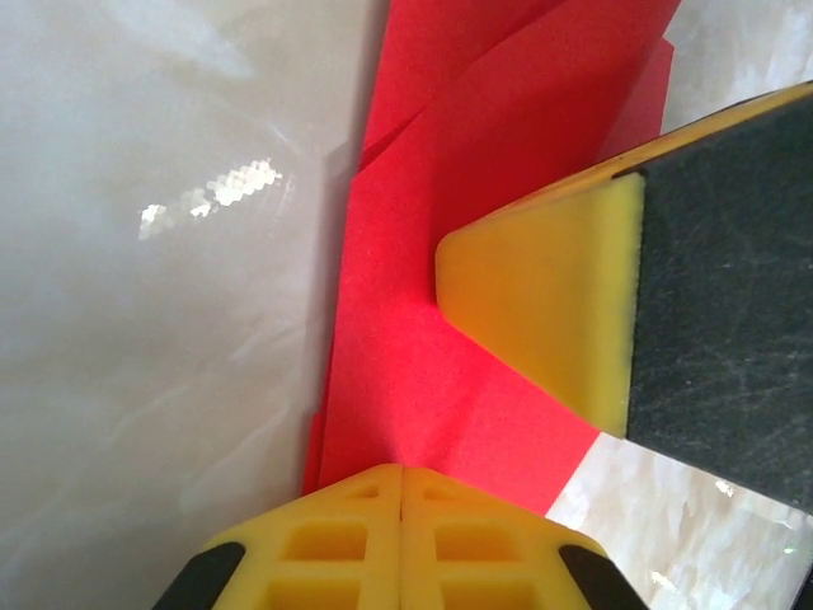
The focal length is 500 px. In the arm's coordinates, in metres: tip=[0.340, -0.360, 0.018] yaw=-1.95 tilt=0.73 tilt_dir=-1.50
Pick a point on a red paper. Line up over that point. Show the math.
Red paper: at (419, 397)
Where the gripper would land: (394, 486)
Offset right in the picture ≈ 0.006 m
Offset up in the picture ≈ 0.017 m
Picture right, in the arm's axes = (cos(yaw), sin(yaw)) = (cos(-1.95), sin(-1.95)) = (-0.370, -0.929)
Picture up, in the arm's axes = (-sin(yaw), cos(yaw)) = (0.929, -0.370)
Move = offset right · picture right + offset up · picture up = 0.006 · (-0.370, -0.929) + 0.017 · (0.929, -0.370) = (0.014, -0.012) m
Target = tip + move = (0.340, -0.360) + (0.014, -0.012) = (0.354, -0.372) m
Distance to move = √(0.014² + (-0.012)²) = 0.018 m
Already lined up (within 0.02 m)? 0.018 < 0.02, so yes
